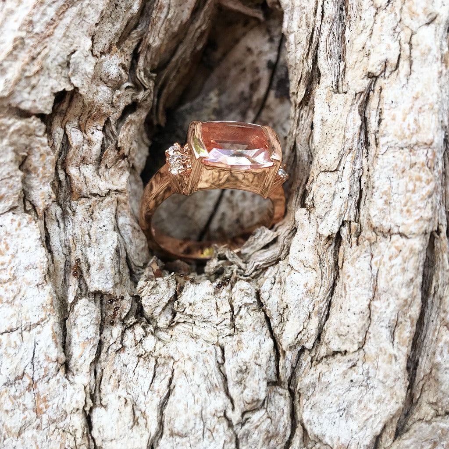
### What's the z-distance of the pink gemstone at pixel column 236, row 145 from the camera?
It's roughly 86 mm from the lens.

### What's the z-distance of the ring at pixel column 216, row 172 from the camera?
It's roughly 88 mm from the lens.

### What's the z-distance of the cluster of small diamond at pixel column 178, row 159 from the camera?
It's roughly 89 mm from the lens.

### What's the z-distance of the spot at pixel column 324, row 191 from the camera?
It's roughly 82 mm from the lens.

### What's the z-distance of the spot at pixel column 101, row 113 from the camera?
It's roughly 85 mm from the lens.

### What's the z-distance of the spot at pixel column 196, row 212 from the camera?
It's roughly 113 mm from the lens.

